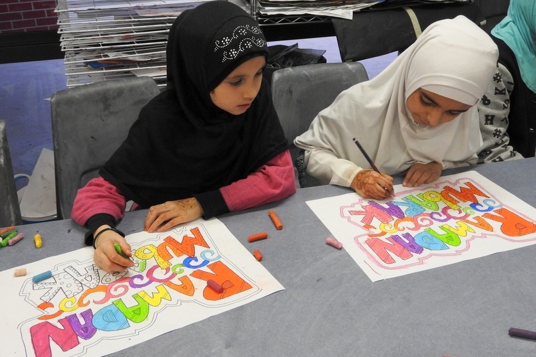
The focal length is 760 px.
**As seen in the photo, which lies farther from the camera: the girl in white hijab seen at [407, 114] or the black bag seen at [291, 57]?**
black bag

